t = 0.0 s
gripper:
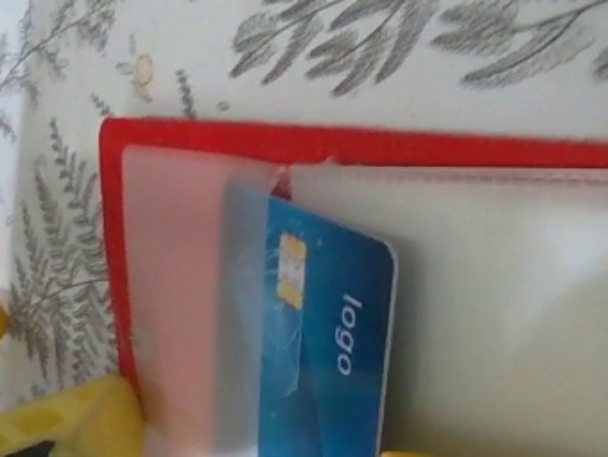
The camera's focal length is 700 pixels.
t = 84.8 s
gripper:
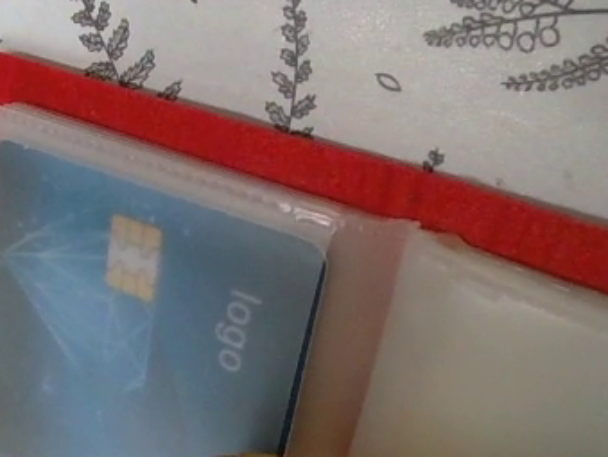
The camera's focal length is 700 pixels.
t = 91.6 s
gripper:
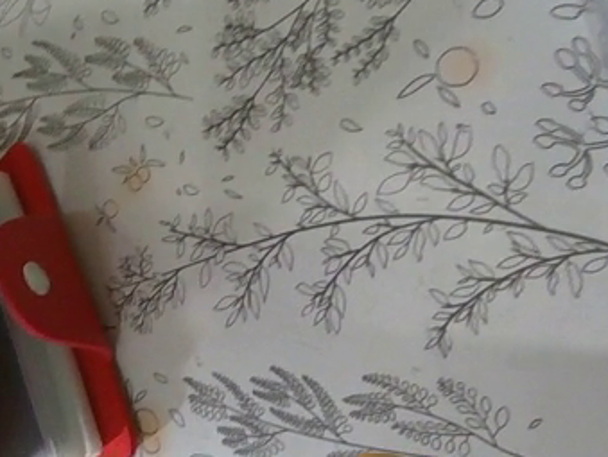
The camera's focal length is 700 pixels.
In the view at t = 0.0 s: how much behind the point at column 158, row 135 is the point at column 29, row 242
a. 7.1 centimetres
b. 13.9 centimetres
a

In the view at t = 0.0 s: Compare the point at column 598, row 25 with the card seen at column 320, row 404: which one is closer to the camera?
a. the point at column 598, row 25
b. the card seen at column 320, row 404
a

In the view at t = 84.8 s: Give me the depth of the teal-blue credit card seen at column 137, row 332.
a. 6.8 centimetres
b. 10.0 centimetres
b

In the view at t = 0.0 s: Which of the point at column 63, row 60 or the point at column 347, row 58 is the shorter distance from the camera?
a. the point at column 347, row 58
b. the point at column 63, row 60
a

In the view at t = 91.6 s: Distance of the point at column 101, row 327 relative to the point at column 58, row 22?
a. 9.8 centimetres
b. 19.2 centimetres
a

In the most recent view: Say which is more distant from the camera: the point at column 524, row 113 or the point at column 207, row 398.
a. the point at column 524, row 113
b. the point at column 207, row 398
b

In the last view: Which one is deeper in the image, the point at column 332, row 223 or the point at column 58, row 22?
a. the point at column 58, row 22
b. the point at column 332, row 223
a

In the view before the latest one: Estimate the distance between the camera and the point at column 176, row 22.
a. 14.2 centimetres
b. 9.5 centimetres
b

